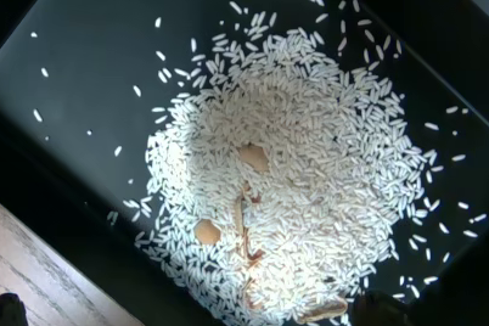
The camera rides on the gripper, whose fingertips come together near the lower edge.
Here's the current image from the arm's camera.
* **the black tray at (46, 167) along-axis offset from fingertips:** 11.6 cm.
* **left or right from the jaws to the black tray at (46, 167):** Left.
